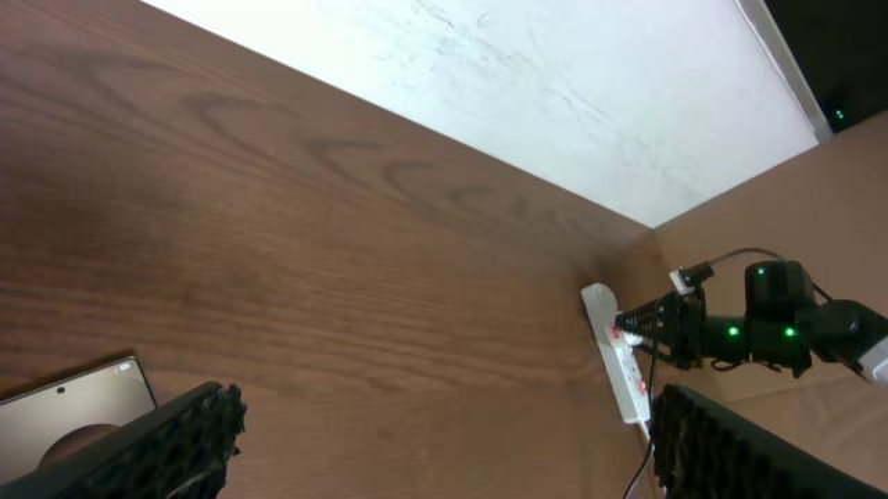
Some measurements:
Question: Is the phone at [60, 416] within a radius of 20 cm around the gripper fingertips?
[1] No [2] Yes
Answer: [1] No

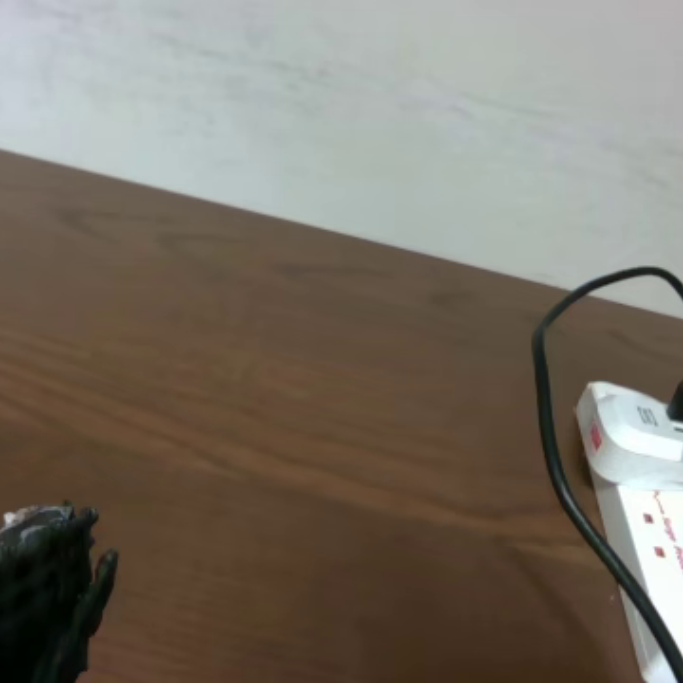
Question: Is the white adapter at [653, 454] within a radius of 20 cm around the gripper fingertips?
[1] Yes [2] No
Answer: [2] No

